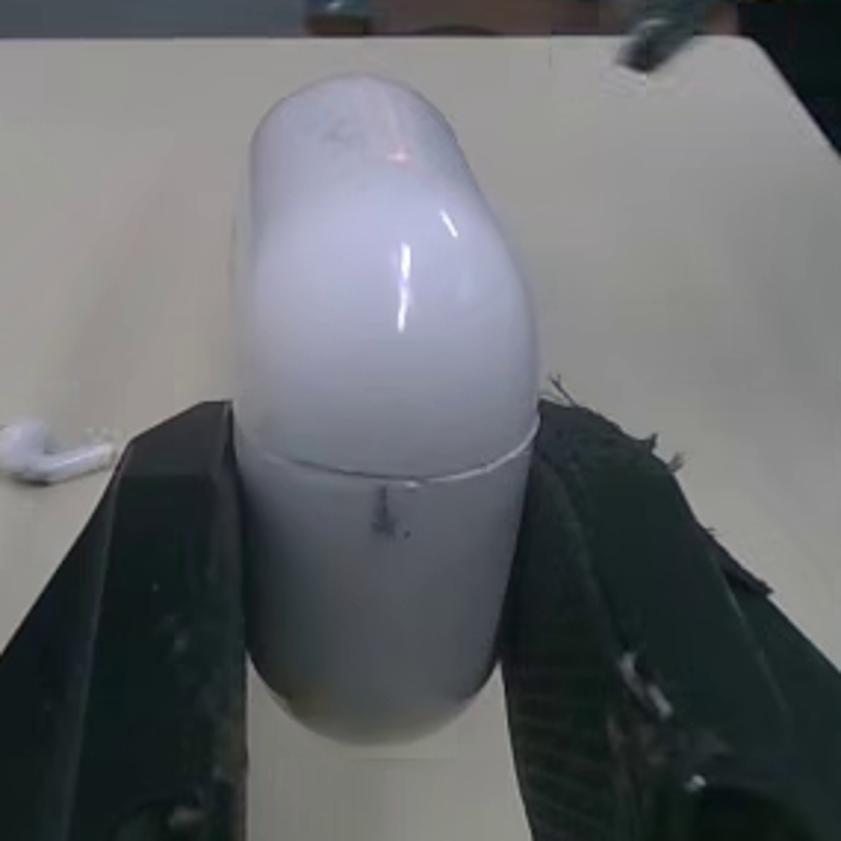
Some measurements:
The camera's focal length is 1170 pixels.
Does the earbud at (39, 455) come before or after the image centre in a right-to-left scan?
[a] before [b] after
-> b
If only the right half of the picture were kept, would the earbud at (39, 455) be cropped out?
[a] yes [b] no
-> a
